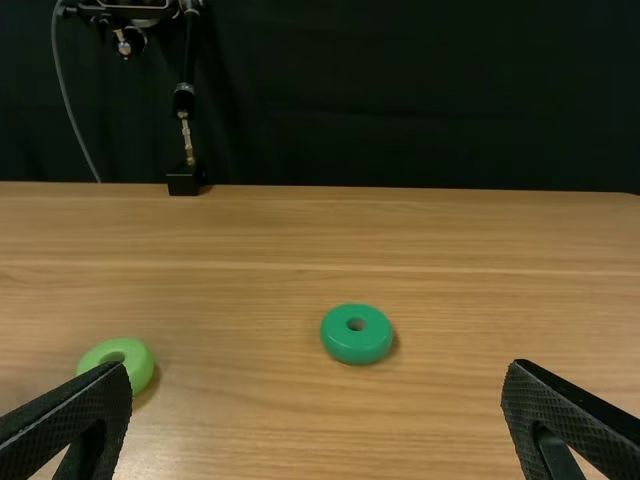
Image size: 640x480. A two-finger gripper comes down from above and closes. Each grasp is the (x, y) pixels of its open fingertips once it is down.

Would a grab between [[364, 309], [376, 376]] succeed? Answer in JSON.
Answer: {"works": true}

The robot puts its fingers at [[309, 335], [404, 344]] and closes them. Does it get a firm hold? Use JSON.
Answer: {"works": true}

